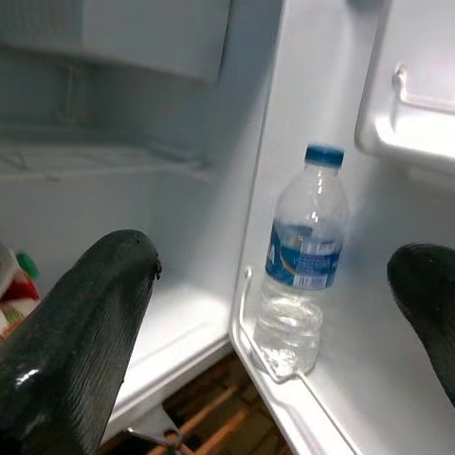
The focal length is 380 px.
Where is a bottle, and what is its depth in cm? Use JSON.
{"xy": [311, 213], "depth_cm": 29.4}
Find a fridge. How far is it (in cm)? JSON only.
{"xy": [181, 151], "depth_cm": 49.2}
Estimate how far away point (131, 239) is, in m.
0.09
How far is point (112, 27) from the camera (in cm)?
32.7
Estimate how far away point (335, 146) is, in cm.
33.8
